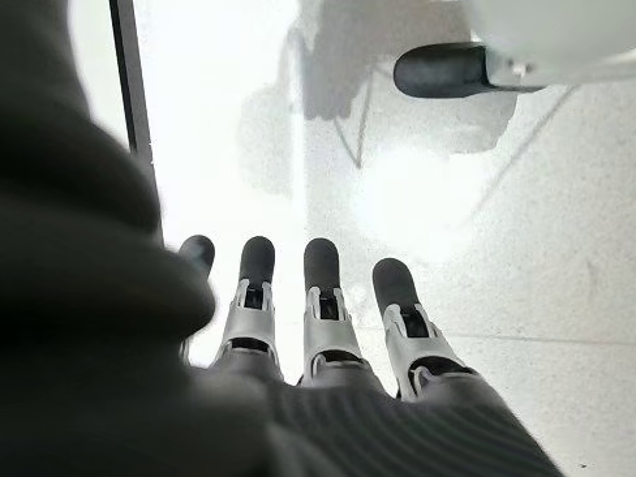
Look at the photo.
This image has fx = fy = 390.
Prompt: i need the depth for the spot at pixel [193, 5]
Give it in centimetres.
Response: 53.0 centimetres

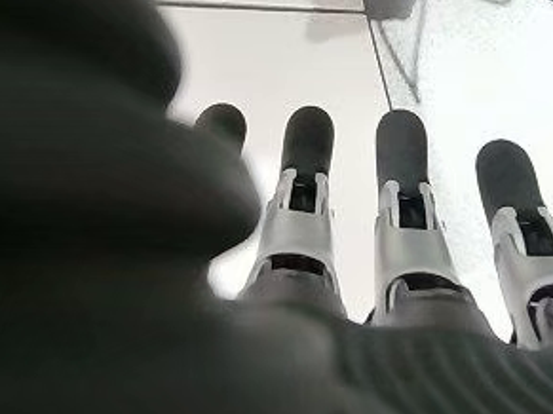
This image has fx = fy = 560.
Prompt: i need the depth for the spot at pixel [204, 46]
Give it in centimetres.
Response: 25.6 centimetres

